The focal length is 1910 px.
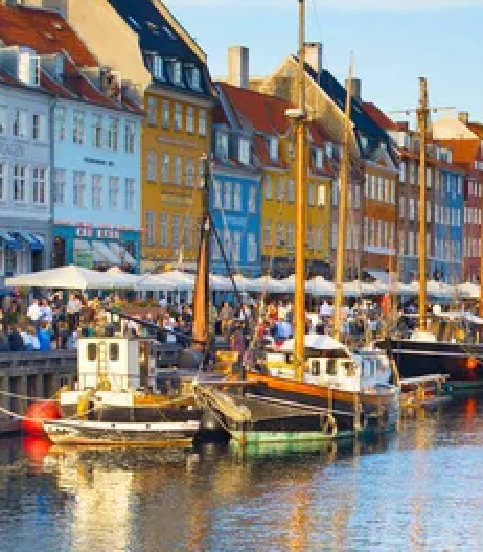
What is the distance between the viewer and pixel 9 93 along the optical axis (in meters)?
79.7

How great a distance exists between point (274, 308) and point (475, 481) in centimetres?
3202

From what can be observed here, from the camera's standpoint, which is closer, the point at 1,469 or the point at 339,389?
the point at 1,469

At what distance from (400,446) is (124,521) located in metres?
18.7

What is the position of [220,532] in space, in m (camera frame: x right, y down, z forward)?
(-0.38, 4.69, 34.77)

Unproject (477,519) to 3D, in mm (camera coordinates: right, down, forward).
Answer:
(4691, 4830, 37722)

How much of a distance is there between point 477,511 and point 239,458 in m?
9.89

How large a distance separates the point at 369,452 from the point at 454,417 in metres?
14.9

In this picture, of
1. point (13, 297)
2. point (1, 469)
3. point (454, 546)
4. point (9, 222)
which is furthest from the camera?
point (9, 222)

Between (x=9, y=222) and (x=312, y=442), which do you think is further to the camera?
(x=9, y=222)

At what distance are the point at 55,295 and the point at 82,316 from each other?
5064 millimetres

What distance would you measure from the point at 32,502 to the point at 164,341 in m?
24.0

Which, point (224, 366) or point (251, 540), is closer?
point (251, 540)

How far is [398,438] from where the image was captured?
5602 cm

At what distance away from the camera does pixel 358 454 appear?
1986 inches

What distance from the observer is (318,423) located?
171 ft

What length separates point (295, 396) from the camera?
169 ft

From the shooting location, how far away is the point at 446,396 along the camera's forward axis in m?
75.7

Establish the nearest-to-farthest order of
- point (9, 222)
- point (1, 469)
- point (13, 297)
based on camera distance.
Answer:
point (1, 469)
point (13, 297)
point (9, 222)

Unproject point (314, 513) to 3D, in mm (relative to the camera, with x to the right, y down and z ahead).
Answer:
(1461, 4723, 37815)

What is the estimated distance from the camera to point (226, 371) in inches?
2007

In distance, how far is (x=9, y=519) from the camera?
35.8 metres

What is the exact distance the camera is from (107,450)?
4785 centimetres
